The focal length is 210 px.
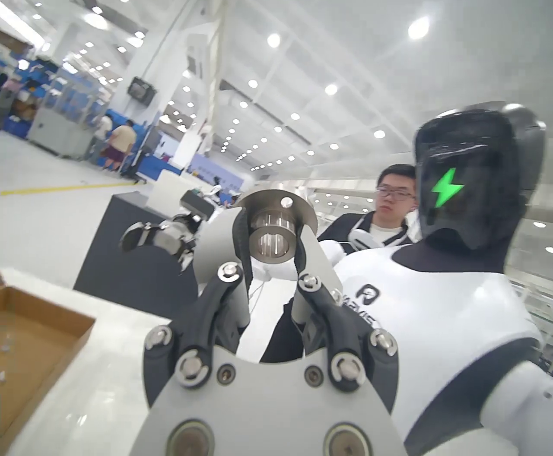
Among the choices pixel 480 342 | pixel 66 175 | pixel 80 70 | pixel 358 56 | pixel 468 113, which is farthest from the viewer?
pixel 80 70

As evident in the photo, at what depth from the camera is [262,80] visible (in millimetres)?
5963

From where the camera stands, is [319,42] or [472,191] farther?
[319,42]

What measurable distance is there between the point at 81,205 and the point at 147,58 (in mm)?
4076

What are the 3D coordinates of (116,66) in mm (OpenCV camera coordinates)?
(-4087, -4385, 5112)

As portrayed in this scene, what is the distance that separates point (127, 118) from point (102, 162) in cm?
137.6

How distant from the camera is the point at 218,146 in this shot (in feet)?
25.064

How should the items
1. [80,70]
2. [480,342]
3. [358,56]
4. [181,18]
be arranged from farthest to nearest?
1. [80,70]
2. [181,18]
3. [358,56]
4. [480,342]

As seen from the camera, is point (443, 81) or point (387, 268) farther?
point (443, 81)

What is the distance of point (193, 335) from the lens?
6.7 cm

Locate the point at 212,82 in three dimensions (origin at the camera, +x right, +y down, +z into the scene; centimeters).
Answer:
(-174.6, -454.9, 614.1)

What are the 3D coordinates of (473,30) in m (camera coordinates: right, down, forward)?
(3.246, -3.205, 2.751)

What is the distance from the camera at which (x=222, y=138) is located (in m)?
7.600

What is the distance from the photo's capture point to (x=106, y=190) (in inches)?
164.73

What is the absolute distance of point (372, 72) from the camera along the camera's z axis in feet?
14.275

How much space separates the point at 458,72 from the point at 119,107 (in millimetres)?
7325

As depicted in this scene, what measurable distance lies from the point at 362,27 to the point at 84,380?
18.530ft

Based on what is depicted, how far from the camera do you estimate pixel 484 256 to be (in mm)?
296

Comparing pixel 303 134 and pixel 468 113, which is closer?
pixel 468 113

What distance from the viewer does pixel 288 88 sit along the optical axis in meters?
5.842

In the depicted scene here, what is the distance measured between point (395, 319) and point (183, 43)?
6.931 metres

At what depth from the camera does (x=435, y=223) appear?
1.107 feet

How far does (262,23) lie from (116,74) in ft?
13.355
